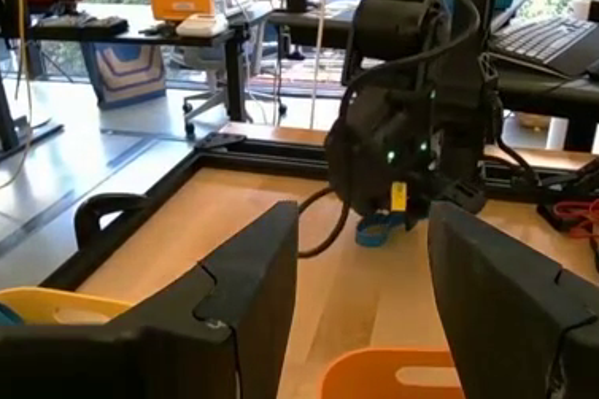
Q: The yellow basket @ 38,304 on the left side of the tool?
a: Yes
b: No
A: a
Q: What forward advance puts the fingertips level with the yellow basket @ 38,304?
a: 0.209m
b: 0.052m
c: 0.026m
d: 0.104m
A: a
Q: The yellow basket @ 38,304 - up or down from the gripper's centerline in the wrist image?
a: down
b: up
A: a
